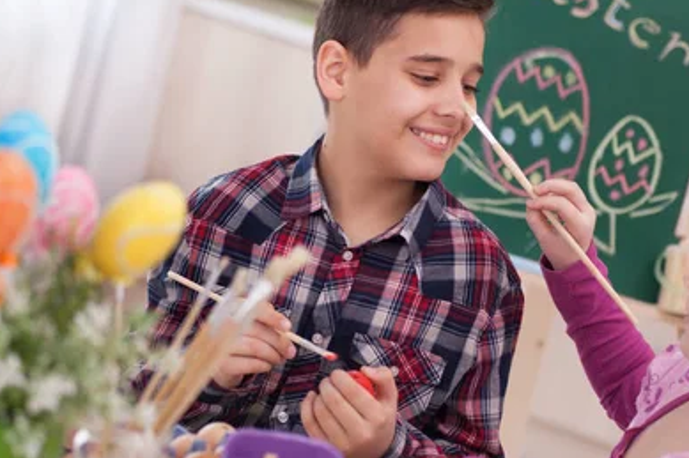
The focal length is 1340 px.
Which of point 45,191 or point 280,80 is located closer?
point 45,191

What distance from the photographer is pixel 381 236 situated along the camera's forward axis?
1.73m

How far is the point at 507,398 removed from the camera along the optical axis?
2.33m

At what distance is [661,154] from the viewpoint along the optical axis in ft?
8.53

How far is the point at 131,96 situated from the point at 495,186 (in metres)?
1.62

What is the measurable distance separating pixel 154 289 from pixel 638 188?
119 centimetres

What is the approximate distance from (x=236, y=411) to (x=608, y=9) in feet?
4.27

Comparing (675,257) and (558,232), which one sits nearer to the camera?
(558,232)

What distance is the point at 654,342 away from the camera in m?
3.53

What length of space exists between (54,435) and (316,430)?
53 cm

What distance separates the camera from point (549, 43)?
2.60 m

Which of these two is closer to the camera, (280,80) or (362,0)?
(362,0)

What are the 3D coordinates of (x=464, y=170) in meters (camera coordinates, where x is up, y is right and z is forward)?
(0.11, 0.23, 2.59)

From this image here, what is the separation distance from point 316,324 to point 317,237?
0.38 ft

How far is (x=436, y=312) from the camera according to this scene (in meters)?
1.73

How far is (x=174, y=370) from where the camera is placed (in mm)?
1037

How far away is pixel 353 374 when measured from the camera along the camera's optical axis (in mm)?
1430

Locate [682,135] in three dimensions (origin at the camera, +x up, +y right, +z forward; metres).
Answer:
(0.18, 0.66, 2.59)

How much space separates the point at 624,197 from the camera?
2.59 meters

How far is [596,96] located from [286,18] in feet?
5.54

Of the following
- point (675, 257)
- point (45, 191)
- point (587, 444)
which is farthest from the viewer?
point (587, 444)

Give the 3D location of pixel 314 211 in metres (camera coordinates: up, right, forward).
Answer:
(0.02, -0.04, 1.75)

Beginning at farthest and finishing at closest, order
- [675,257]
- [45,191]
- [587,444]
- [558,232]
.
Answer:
1. [587,444]
2. [675,257]
3. [558,232]
4. [45,191]
